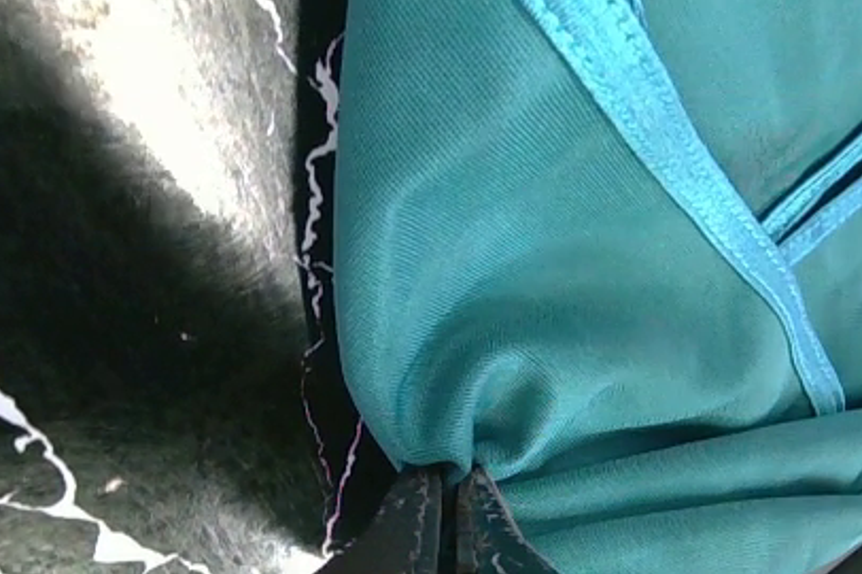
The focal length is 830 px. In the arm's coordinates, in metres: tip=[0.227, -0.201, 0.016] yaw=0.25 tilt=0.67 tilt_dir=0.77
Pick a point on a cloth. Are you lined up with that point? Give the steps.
Cloth: at (714, 141)
Where the gripper would land if it went straight down: (435, 462)
Gap right in the picture ~ 0.060 m
Gap up in the picture ~ 0.052 m
Picture right, in the arm's axes = (cos(yaw), sin(yaw)) = (cos(0.25), sin(0.25)) = (0.969, 0.247)
Picture up, in the arm's axes = (-sin(yaw), cos(yaw)) = (-0.247, 0.969)
Move = gap right * picture right + gap up * picture up = 0.060 * (0.969, 0.247) + 0.052 * (-0.247, 0.969) = (0.045, 0.065) m
Target = tip + move = (0.227, -0.201) + (0.045, 0.065) = (0.272, -0.136) m
Distance to move = sqrt(0.045**2 + 0.065**2) = 0.079 m
Lined up (within 0.02 m)? 0.079 >= 0.02, so no
